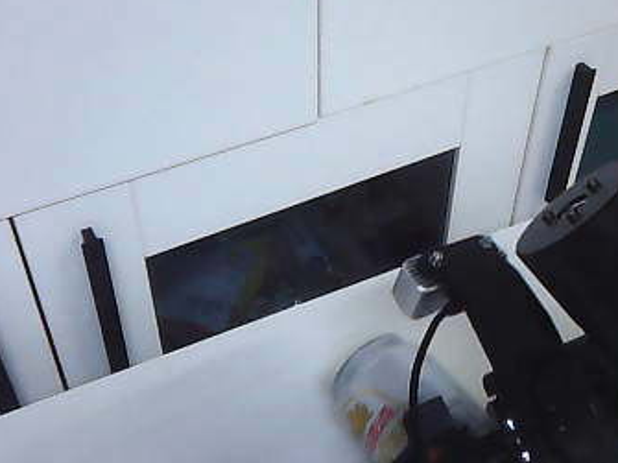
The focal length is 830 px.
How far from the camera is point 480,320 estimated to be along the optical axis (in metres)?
0.417

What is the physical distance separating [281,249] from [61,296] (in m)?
0.158

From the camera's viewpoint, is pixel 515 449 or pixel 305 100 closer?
pixel 515 449

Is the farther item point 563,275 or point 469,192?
point 469,192

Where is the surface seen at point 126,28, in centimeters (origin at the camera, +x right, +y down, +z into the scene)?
(-9.7, -10.8, 44.6)

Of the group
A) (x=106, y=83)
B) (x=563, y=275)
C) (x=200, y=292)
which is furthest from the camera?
(x=200, y=292)

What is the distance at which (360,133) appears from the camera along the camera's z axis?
0.585m

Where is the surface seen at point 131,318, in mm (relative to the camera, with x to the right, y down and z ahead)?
(-122, 59, 592)

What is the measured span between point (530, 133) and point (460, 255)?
0.281 meters

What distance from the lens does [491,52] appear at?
594 millimetres

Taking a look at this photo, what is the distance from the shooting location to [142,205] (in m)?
0.533

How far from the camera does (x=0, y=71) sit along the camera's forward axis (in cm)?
43.2

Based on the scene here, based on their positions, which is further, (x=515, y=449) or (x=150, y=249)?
(x=150, y=249)

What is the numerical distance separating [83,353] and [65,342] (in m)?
0.021

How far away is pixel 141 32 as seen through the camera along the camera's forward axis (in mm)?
452

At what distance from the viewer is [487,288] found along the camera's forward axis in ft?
1.380

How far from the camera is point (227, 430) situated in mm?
524

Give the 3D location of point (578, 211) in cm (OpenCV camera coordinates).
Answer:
(11.0, -0.8, 33.7)

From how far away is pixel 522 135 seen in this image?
0.677 metres

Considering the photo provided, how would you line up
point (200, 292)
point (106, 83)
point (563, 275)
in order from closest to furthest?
point (563, 275) → point (106, 83) → point (200, 292)

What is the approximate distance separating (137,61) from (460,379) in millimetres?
283

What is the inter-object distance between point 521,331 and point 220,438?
20.9cm

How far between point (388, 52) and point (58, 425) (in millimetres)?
313
